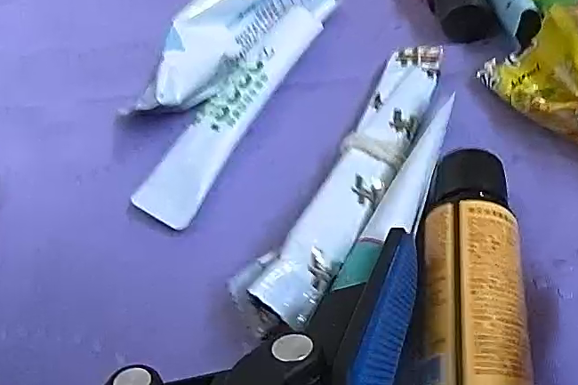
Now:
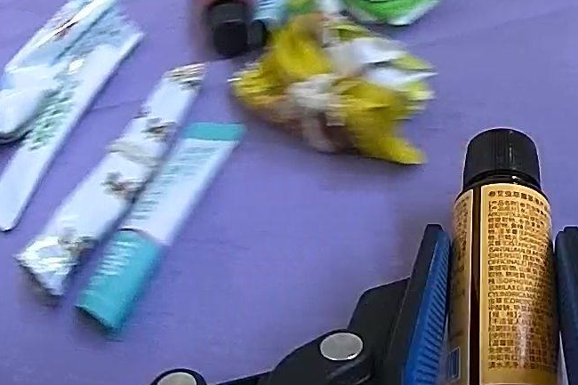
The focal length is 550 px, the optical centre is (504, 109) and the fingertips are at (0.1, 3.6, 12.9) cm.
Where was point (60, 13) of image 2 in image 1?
out of view
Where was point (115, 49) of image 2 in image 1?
[310, 15]
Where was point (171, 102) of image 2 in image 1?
[407, 91]
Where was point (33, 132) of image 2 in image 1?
[211, 105]
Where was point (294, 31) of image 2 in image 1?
[564, 27]
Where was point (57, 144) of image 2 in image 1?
[245, 124]
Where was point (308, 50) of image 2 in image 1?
out of view
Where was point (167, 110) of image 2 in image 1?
[404, 100]
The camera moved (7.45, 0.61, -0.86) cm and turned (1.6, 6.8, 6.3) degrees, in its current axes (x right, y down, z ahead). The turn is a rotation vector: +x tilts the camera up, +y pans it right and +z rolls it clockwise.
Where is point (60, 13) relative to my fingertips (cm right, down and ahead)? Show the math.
Same point in image 1: out of view, so can't triangulate
Depth ≈ 18.5 cm
Right of the camera ≈ -20.1 cm
Down from the camera ≈ -4.3 cm
Offset = (right, down, depth) - fingertips = (-20.1, -4.3, 18.5) - (0.1, 3.6, 12.9) = (-20.2, -7.9, 5.6) cm
Would the fingertips close on that exact spot? no
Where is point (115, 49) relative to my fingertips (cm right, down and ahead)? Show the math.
Same point in image 1: (310, 15)
Lens distortion: too large to triangulate
Depth ≈ 20.2 cm
Right of the camera ≈ -17.6 cm
Down from the camera ≈ -2.7 cm
Offset = (right, down, depth) - fingertips = (-17.6, -2.7, 20.2) - (0.1, 3.6, 12.9) = (-17.7, -6.3, 7.3) cm
Would the fingertips close on that exact spot? no
